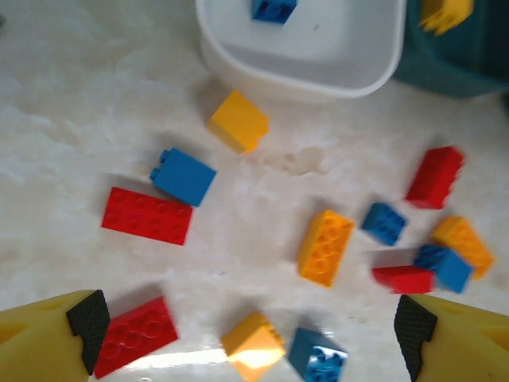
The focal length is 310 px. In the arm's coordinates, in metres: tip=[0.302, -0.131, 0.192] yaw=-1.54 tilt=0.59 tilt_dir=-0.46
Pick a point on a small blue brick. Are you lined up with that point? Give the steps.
Small blue brick: at (184, 176)
Going straight down, the gripper lands at: (186, 246)
Error right in the image ≈ -0.006 m
Error up in the image ≈ 0.055 m
Image right, in the arm's axes = (cos(yaw), sin(yaw)) = (cos(-1.54), sin(-1.54)) = (0.031, -1.000)
Image up, in the arm's axes = (-sin(yaw), cos(yaw)) = (1.000, 0.031)
Move = error right * image right + error up * image up = -0.006 * (0.031, -1.000) + 0.055 * (1.000, 0.031) = (0.055, 0.008) m
New position = tip + move = (0.302, -0.131) + (0.055, 0.008) = (0.357, -0.123) m
Distance to move = sqrt(0.055^2 + 0.008^2) = 0.056 m
Lined up (within 0.02 m)? 0.056 >= 0.02, so no
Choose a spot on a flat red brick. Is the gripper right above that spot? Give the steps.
Flat red brick: at (147, 216)
Going straight down, the gripper lands at: (186, 246)
Error right in the image ≈ -0.032 m
Error up in the image ≈ 0.026 m
Image right, in the arm's axes = (cos(yaw), sin(yaw)) = (cos(-1.54), sin(-1.54)) = (0.031, -1.000)
Image up, in the arm's axes = (-sin(yaw), cos(yaw)) = (1.000, 0.031)
Move = error right * image right + error up * image up = -0.032 * (0.031, -1.000) + 0.026 * (1.000, 0.031) = (0.025, 0.033) m
New position = tip + move = (0.302, -0.131) + (0.025, 0.033) = (0.327, -0.098) m
Distance to move = sqrt(0.025^2 + 0.033^2) = 0.041 m
Lined up (within 0.02 m)? 0.041 >= 0.02, so no
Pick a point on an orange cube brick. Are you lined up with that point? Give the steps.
Orange cube brick: at (238, 120)
Going straight down, the gripper lands at: (186, 246)
Error right in the image ≈ 0.035 m
Error up in the image ≈ 0.101 m
Image right, in the arm's axes = (cos(yaw), sin(yaw)) = (cos(-1.54), sin(-1.54)) = (0.031, -1.000)
Image up, in the arm's axes = (-sin(yaw), cos(yaw)) = (1.000, 0.031)
Move = error right * image right + error up * image up = 0.035 * (0.031, -1.000) + 0.101 * (1.000, 0.031) = (0.102, -0.032) m
New position = tip + move = (0.302, -0.131) + (0.102, -0.032) = (0.404, -0.163) m
Distance to move = sqrt(0.102^2 + (-0.032)^2) = 0.107 m
Lined up (within 0.02 m)? 0.107 >= 0.02, so no
